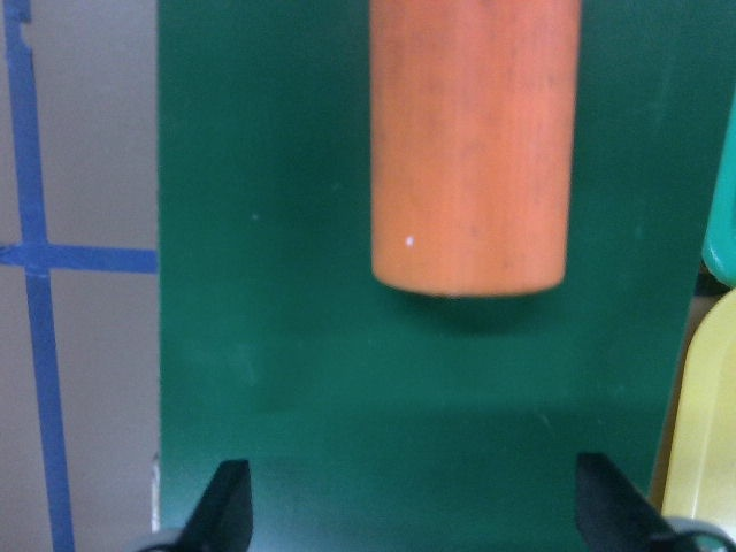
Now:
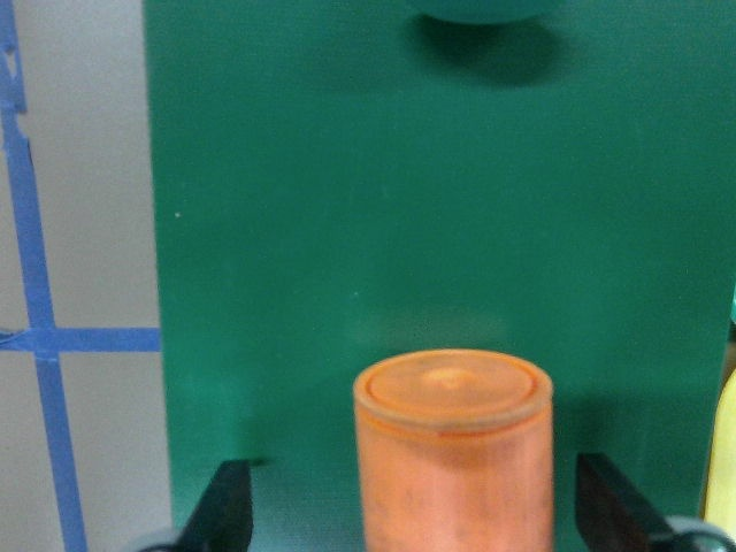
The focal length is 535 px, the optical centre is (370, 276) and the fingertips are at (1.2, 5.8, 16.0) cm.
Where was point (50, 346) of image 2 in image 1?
[41, 262]
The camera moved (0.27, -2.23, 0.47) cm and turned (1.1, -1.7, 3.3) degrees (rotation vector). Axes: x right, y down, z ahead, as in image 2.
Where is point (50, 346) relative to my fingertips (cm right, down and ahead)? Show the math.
In image 1: (41, 262)
Lens distortion: small
Corrected for the turn = (41, 262) rotated by (-1.1, 1.7, -3.3) degrees = (63, 291)
Shift in y = 291 - 346 = -55 px
Pixels from centre = 291 - 276 = 15 px
Depth = (focal length * move down - pixels from centre * move ahead) / shift = (535 * (-2.23) - 15 * 0.47) / (-55) = (-1193.05 - 7.05) / (-55) = -1200.1 / (-55) = 21.8 cm
Right of the camera = (x - centre x) * depth / focal length = (50 - 370) * 21.8 / 535 = -13.0 cm
Down from the camera = (y - centre y) * depth / focal length = (346 - 276) * 21.8 / 535 = 2.9 cm
Offset = (right, down, depth) - fingertips = (-13.0, 2.9, 21.8) - (1.2, 5.8, 16.0) = (-14.2, -2.9, 5.8) cm
Is that point where the fingertips would close? no
